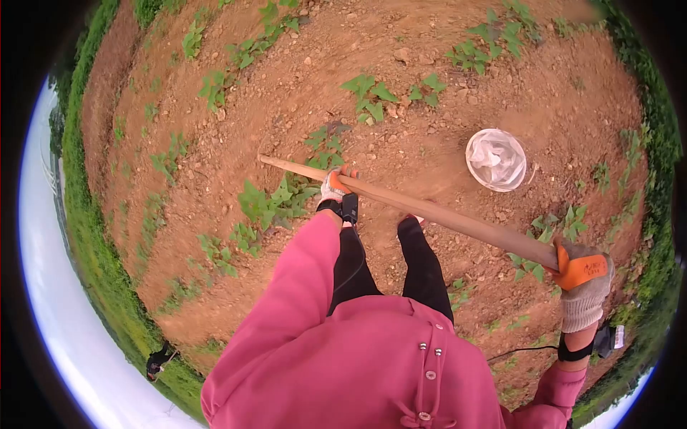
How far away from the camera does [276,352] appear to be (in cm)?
16.7

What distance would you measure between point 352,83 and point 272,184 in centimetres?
64.1

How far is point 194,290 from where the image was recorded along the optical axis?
60.33 inches

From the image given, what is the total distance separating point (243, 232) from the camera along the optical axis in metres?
1.083

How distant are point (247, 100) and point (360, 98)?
672 mm

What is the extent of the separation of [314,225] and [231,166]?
1.101 meters

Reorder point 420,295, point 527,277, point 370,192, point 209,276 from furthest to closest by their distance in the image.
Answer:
point 209,276, point 527,277, point 420,295, point 370,192

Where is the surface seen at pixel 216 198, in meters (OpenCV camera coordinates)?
(-0.966, -0.097, 1.316)

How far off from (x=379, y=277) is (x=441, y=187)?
0.588 metres

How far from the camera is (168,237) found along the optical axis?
1.480m

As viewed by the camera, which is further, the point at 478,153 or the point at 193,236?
the point at 193,236

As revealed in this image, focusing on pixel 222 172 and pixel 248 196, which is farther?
pixel 222 172

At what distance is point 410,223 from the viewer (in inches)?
38.17

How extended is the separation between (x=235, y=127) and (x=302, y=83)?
465 mm

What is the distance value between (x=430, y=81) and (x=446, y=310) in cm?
80.9

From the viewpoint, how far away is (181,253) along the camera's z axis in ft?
5.227

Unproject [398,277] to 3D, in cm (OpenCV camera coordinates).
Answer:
(23.8, 35.0, 113.4)

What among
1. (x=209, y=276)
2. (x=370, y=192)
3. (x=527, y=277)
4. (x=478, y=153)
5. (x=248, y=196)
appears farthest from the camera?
(x=209, y=276)

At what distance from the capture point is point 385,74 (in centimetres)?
83.9

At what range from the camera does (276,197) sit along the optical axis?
36.78 inches

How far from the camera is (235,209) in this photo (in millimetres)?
1280

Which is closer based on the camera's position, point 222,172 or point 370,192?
point 370,192

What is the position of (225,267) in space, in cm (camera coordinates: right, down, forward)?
(-79.3, 33.9, 115.2)
